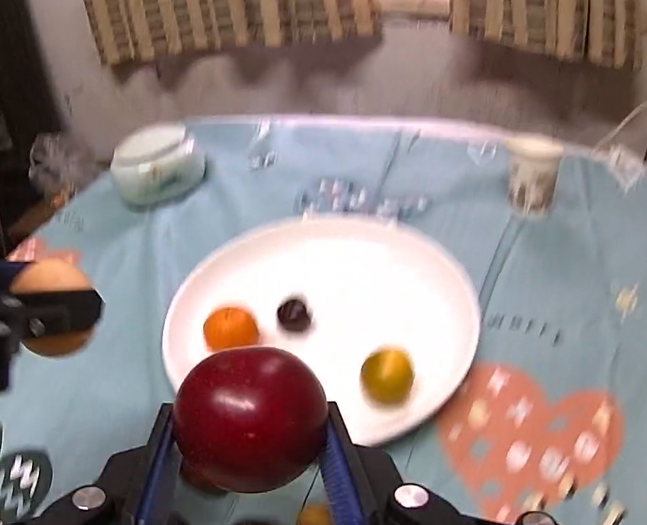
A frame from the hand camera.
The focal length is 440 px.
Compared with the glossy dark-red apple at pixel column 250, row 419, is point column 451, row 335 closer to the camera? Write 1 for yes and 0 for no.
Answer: 0
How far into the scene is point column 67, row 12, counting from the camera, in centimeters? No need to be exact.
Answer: It's roughly 117 cm from the lens.
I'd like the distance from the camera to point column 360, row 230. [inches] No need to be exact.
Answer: About 17 in from the camera.
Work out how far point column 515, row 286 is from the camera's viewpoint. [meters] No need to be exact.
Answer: Point column 515, row 286 sits about 0.39 m away.
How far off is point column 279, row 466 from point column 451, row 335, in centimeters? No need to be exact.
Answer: It's about 26 cm.
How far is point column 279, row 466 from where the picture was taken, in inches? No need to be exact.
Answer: 4 in or so.
